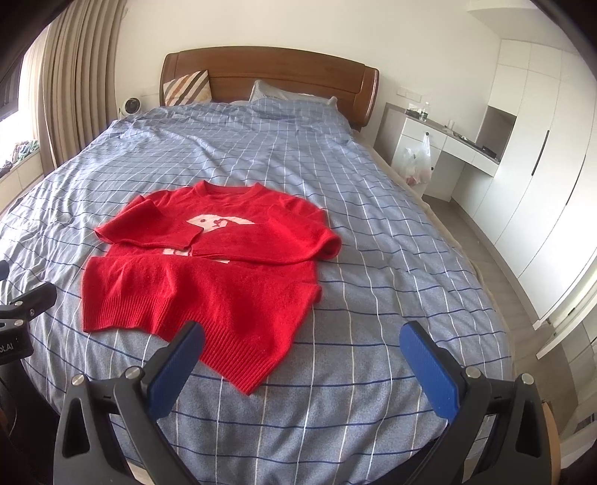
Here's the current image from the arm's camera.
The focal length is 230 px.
Question: what is distance of the white desk @ [448, 149] to the camera
Use metres. Digits only.
Answer: 1.43

Question: Now determine: the point at [198, 80] or the point at [418, 310], which is farther from the camera?
Answer: point at [198, 80]

Question: depth from camera for the point at [409, 151]
Use metres. Digits only.
Answer: 1.35

Question: How far is it from the point at [409, 151] over to the white desk @ [448, 149]? Use metres. Digits only.
Answer: 0.45

Question: Guess how far the point at [199, 218] is from the lens. Use metres. Digits only.
Answer: 0.40

Question: The point at [197, 99] to the point at [418, 310], how far? Use metres. Digits only.
Answer: 1.94

